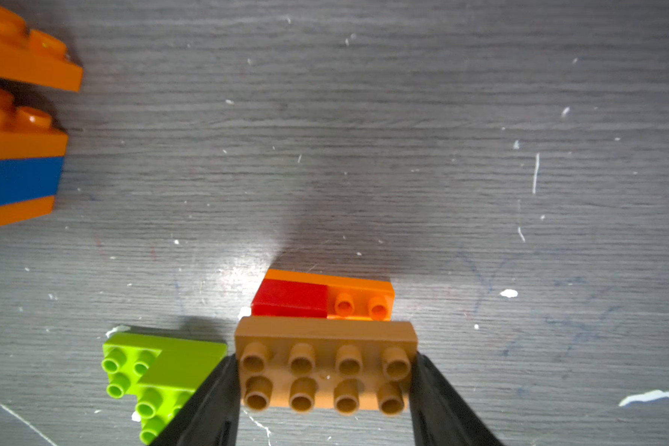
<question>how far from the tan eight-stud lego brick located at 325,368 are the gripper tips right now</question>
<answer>0.9 cm</answer>
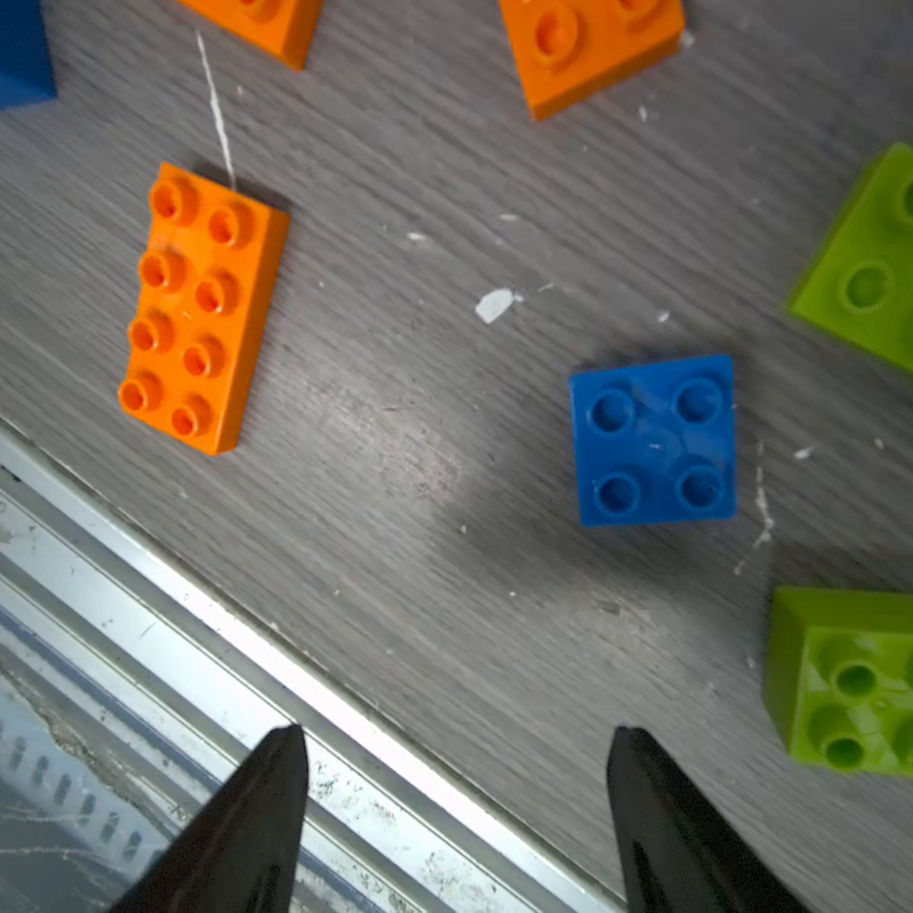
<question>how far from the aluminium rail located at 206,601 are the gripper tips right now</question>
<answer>10.9 cm</answer>
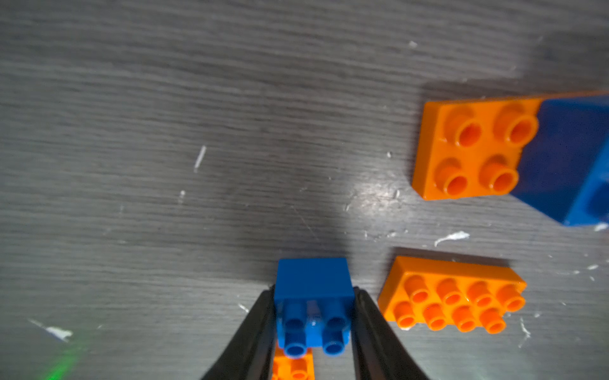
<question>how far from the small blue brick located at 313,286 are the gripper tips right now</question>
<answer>1.9 cm</answer>
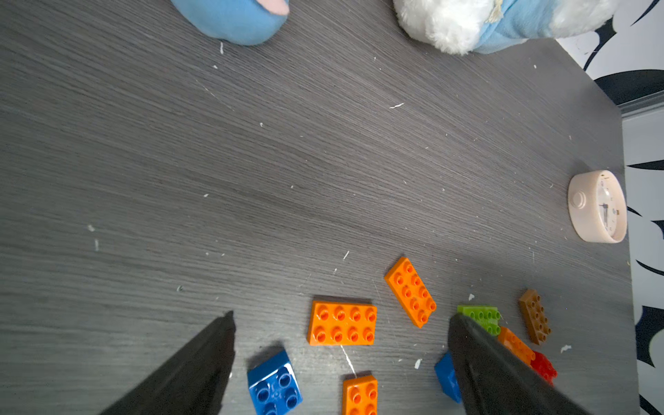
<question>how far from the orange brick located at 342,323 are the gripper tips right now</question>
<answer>12.2 cm</answer>
